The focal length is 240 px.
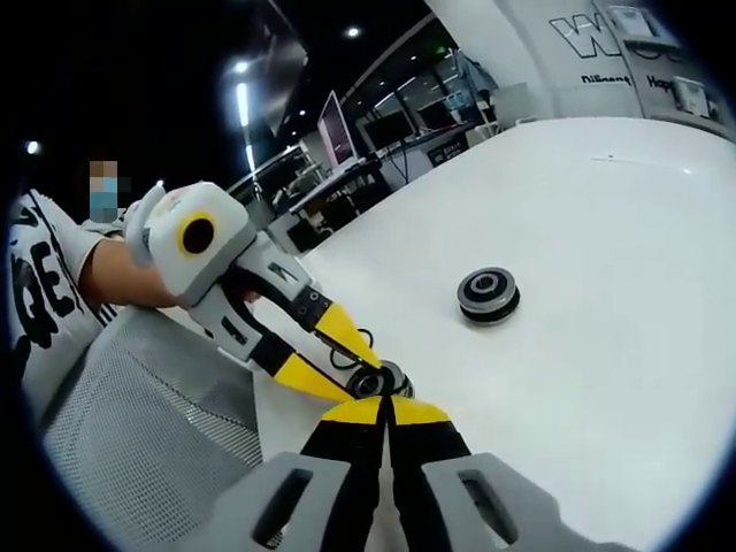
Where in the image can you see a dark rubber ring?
(489, 312)

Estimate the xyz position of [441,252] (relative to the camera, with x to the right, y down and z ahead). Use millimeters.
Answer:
(67, -33, 255)

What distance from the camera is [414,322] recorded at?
18.9 centimetres

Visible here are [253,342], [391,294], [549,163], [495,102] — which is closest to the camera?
[253,342]

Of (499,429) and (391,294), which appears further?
(391,294)

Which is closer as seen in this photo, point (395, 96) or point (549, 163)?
point (549, 163)

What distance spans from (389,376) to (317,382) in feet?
0.14

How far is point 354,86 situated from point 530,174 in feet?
15.62

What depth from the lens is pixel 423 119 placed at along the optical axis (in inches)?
110.06

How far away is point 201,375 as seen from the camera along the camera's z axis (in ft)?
0.68

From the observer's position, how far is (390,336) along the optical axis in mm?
191

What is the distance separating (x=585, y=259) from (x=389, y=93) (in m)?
4.47

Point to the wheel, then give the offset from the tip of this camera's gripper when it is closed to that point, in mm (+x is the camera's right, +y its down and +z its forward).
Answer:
[375, 381], offset (-6, -4, 9)

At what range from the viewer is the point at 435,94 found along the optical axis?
110.32 inches

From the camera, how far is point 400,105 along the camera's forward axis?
3301 mm

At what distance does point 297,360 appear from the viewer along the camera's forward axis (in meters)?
0.13

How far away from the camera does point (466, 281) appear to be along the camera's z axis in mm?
168

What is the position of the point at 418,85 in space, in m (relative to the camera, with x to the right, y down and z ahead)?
(0.619, -3.084, 2.849)

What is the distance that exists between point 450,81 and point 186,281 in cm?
389.2
